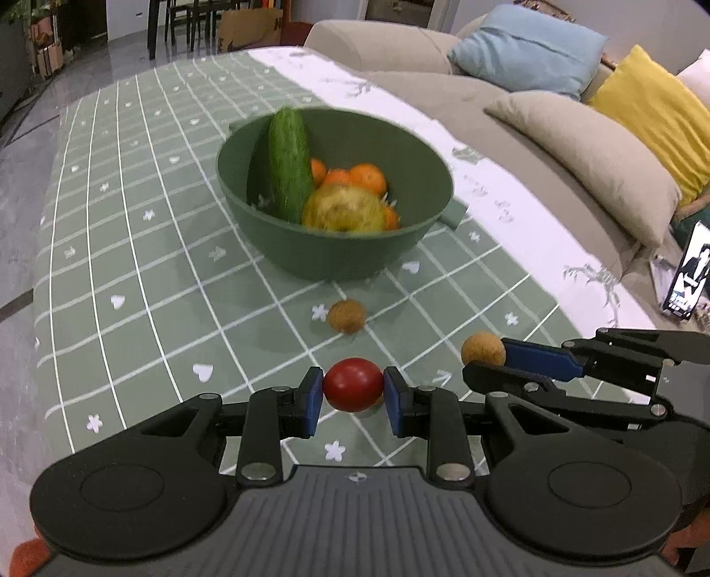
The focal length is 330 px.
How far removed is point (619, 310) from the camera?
32.7cm

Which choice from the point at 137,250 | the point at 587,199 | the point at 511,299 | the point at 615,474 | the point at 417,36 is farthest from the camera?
the point at 417,36

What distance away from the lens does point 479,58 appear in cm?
77.0

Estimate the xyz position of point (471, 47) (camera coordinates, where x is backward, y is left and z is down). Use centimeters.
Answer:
(-77.2, -36.0, -77.9)

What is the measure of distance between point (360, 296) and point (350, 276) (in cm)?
2.5

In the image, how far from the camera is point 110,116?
0.41 metres

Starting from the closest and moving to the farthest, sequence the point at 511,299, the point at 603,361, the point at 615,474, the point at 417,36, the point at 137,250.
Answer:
1. the point at 615,474
2. the point at 603,361
3. the point at 137,250
4. the point at 511,299
5. the point at 417,36

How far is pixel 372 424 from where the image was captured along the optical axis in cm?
21.2

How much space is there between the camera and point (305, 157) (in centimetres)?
27.0

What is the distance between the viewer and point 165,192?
30.7cm

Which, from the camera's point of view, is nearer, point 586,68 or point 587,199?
point 587,199

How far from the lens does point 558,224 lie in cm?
40.2

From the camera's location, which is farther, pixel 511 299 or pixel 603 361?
pixel 511 299

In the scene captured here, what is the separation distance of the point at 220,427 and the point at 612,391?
352 millimetres

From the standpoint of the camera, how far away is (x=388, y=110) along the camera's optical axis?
0.51m

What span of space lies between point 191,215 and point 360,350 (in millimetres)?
212

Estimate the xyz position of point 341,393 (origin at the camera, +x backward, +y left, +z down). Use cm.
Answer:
(-13.9, 0.7, 4.2)

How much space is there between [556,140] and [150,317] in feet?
2.19

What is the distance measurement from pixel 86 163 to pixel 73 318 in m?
0.28

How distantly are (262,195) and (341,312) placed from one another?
160 mm

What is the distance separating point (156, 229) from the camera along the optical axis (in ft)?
0.91

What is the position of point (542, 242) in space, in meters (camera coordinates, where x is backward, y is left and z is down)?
(-0.367, -0.234, -0.068)

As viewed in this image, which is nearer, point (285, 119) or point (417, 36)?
point (285, 119)
